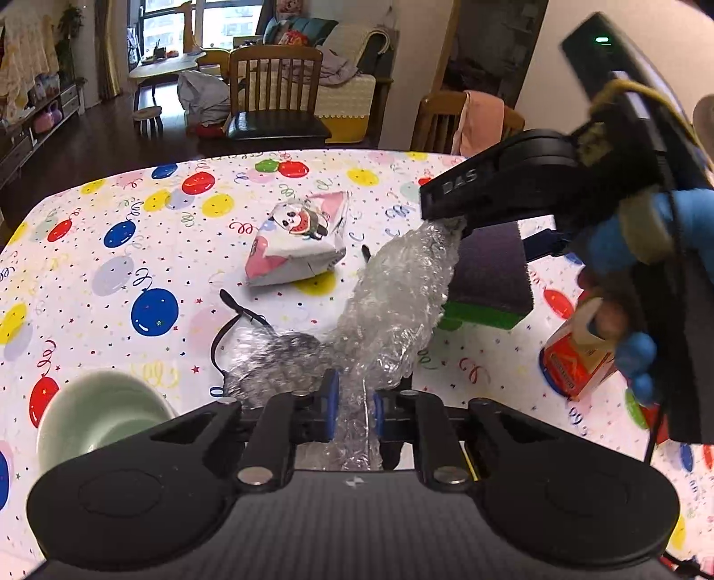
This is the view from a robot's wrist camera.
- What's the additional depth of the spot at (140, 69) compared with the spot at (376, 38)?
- Roughly 0.66 metres.
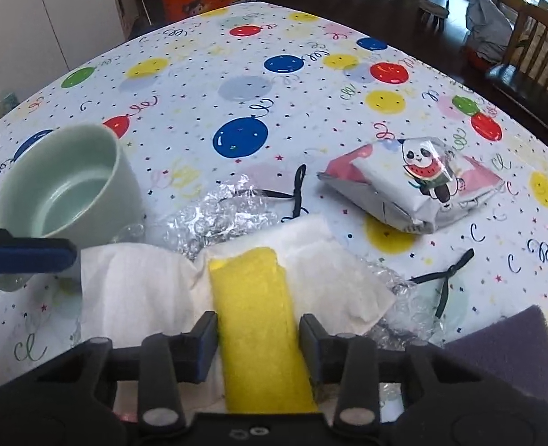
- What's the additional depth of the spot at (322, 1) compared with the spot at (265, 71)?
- Roughly 1.93 metres.
